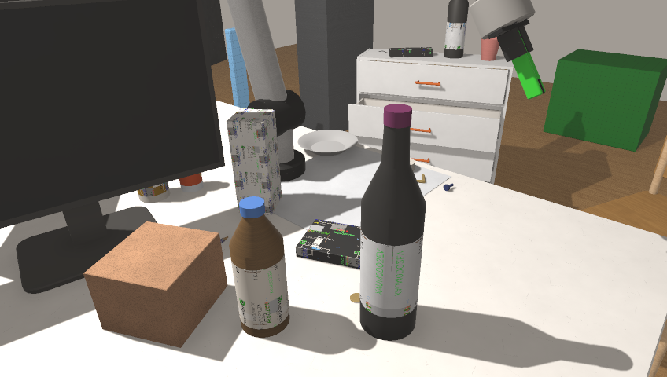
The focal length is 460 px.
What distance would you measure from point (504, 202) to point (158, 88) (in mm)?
670

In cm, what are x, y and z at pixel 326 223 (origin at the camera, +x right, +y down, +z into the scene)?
(-1.2, 6.2, 81.0)

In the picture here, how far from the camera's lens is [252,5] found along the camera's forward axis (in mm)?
884

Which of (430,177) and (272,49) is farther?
(430,177)

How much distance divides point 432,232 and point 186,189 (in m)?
0.509

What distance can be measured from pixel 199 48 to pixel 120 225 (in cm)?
35.0

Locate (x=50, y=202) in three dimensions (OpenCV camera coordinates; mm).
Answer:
(-446, 22, 726)

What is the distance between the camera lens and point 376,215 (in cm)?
51.6

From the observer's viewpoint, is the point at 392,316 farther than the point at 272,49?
No

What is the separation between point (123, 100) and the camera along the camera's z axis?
0.731 metres

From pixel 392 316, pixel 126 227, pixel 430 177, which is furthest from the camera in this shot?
pixel 430 177

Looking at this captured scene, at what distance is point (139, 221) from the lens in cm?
84.8

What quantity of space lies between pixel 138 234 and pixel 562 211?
29.30 inches

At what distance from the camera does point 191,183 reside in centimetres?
95.7

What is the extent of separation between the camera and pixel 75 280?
715 mm

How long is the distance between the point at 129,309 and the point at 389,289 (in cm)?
33.0

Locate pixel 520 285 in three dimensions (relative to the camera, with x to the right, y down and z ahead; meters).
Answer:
(0.279, 0.145, 0.688)

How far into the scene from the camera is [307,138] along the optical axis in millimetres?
1178

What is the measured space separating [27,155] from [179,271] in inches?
12.62

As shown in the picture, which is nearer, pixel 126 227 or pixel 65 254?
pixel 65 254

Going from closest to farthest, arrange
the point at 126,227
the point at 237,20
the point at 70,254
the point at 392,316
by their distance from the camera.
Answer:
the point at 392,316
the point at 70,254
the point at 126,227
the point at 237,20

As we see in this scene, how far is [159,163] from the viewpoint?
2.640 feet

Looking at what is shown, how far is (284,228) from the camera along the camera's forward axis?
836mm
